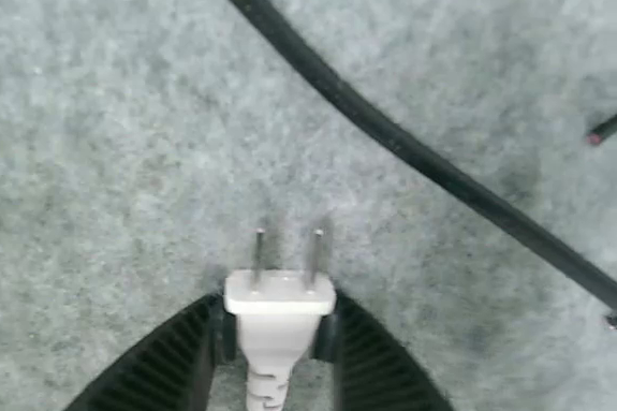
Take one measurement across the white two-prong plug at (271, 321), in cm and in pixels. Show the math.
Real size ~ 2.2 cm
Edge pixels: (238, 329), (333, 308)
Size in the image = sqrt((333 - 238)**2 + (329 - 308)**2) = 97 px
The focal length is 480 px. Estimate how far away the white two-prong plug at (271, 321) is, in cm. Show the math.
Distance from the camera = focal length * real size / size in the image = 480 * 2.2 / 97 = 10.9 cm
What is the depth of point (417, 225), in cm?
11.8
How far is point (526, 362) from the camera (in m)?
0.139
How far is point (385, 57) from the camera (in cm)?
10.1
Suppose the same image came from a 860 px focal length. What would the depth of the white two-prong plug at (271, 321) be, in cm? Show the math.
Distance from the camera = focal length * real size / size in the image = 860 * 2.2 / 97 = 19.5 cm
